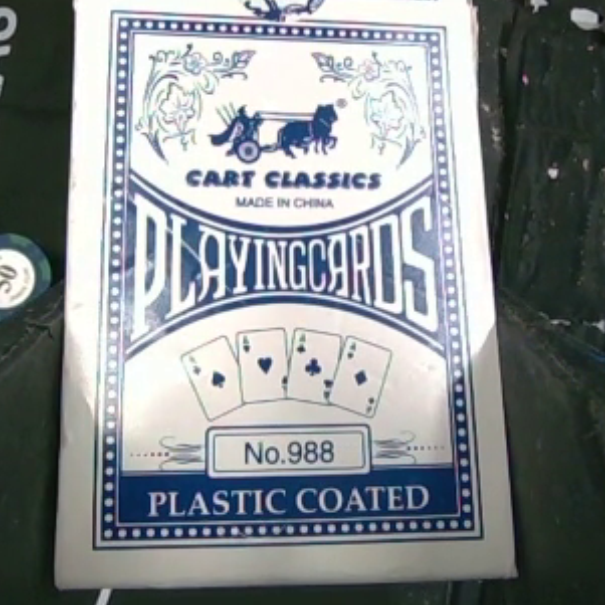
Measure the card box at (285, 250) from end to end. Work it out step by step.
Actual span ≈ 8.1 cm
Opposite edges: (285, 23), (285, 581)
Span in the image = 581 − 23 = 558 px
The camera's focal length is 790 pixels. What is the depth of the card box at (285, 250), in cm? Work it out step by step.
Distance from the camera = focal length × actual span / span in the image = 790 × 8.1 / 558 = 11.5 cm
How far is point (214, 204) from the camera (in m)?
0.12
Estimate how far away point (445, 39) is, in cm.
12.7
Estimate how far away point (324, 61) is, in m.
0.12
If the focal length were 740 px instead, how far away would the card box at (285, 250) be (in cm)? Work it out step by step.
Distance from the camera = focal length × actual span / span in the image = 740 × 8.1 / 558 = 10.7 cm
